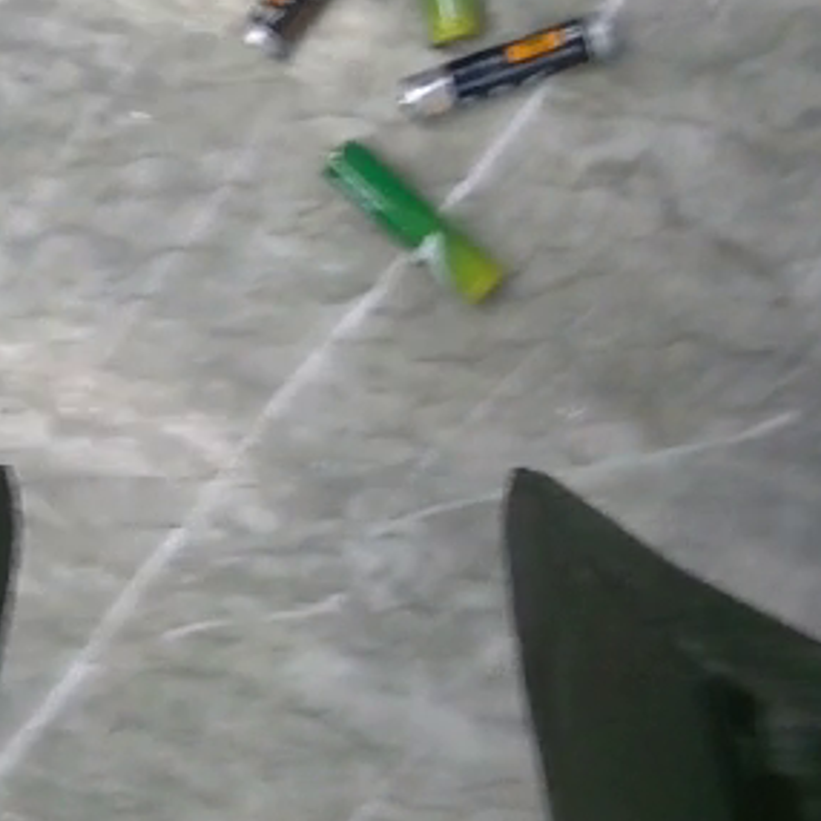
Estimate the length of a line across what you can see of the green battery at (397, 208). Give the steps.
Real size ≈ 4.4 cm
Opposite edges: (335, 153), (492, 292)
Size in the image = √((492 − 335)² + (292 − 153)²) = 210 px
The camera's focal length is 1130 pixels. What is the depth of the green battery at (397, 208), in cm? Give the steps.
Distance = focal length × real size / size in the image = 1130 × 4.4 / 210 = 23.7 cm
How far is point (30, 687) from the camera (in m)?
0.281
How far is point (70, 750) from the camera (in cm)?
28.1
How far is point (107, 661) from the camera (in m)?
0.275
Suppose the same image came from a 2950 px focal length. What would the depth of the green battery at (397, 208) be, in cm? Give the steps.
Distance = focal length × real size / size in the image = 2950 × 4.4 / 210 = 61.8 cm
